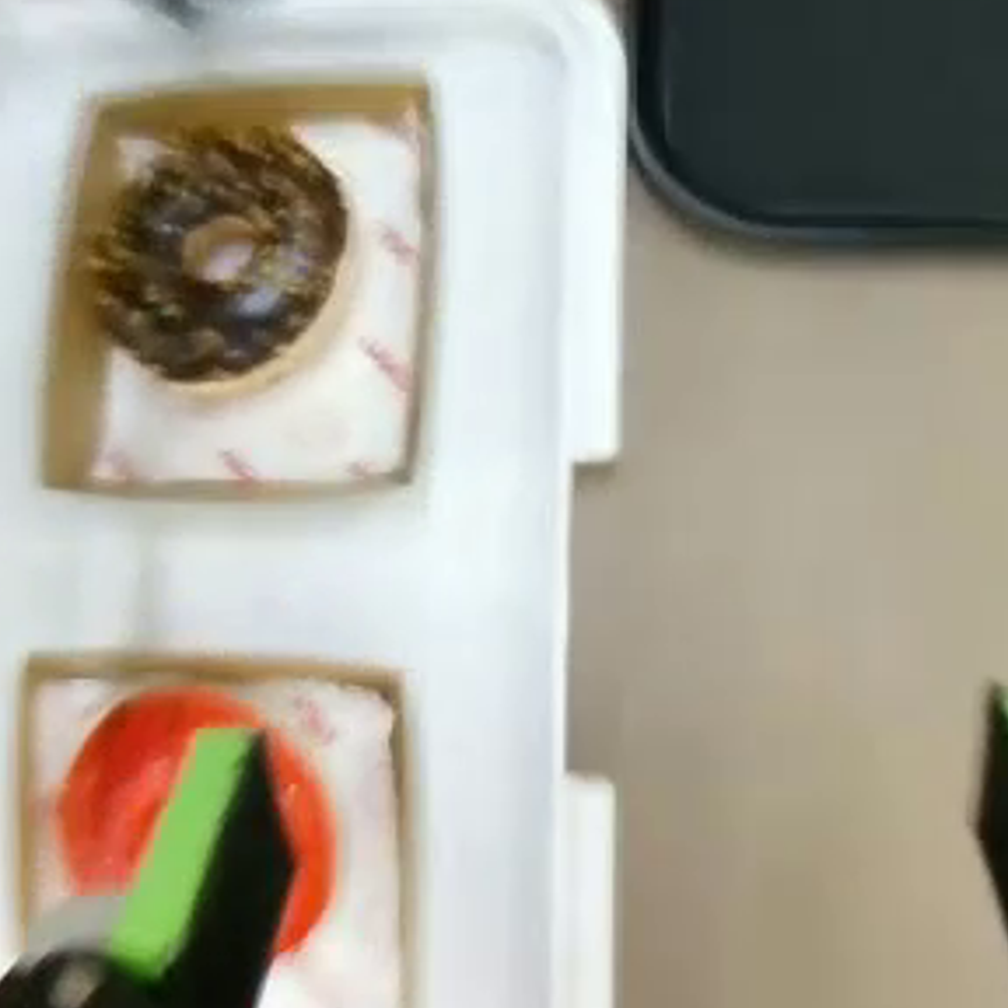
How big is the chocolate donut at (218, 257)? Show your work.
Real size ~ 9.3 cm
Edge pixels: (144, 366), (299, 141)
Size in pixels = sqrt((299 - 144)**2 + (366 - 141)**2) = 273 px
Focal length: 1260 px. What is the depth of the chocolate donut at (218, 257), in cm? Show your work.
Distance from the camera = focal length * real size / size in pixels = 1260 * 9.3 / 273 = 42.9 cm
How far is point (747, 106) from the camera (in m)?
0.447
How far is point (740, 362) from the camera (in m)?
0.426
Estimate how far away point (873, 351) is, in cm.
42.3
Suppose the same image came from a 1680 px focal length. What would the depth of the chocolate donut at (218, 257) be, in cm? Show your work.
Distance from the camera = focal length * real size / size in pixels = 1680 * 9.3 / 273 = 57.2 cm
